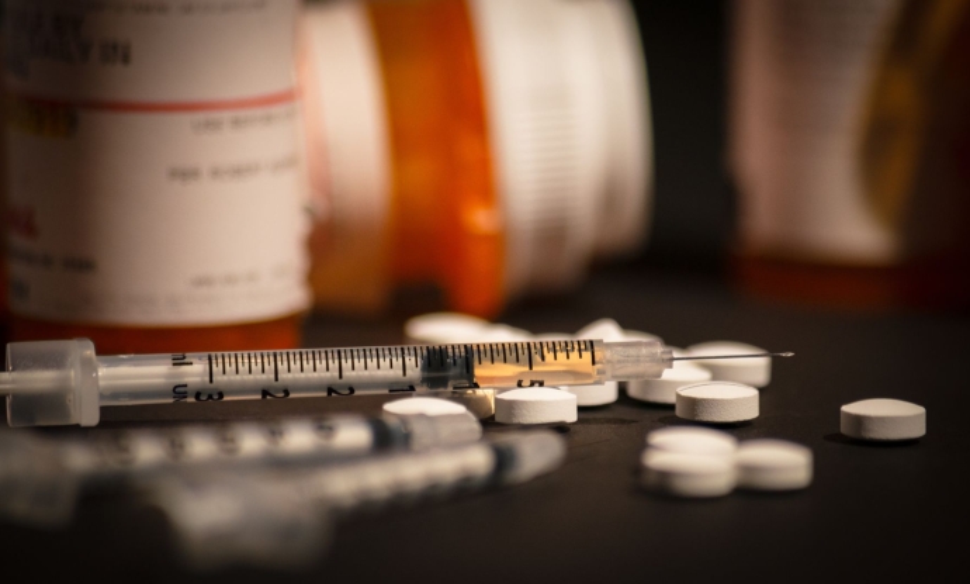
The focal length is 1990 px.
[request] What gripper opening do I need for the syringe at pixel (329, 494)?
[reply] The true width of the syringe at pixel (329, 494) is 0.7 centimeters.
[request] Length of the syringe needle (longest side)?
[reply] The overall length of the syringe needle works out to 1.3 centimeters.
[request] how far is it the syringe at pixel (329, 494) to the syringe needle at pixel (735, 356)
[reply] Going straight from the syringe at pixel (329, 494) to the syringe needle at pixel (735, 356) covers 5.0 centimeters.
[request] Determine the distance from the clear plastic syringe cap at pixel (52, 383) to the oval white pill at pixel (734, 366).
[reply] The clear plastic syringe cap at pixel (52, 383) and the oval white pill at pixel (734, 366) sit about 7.7 centimeters from each other.
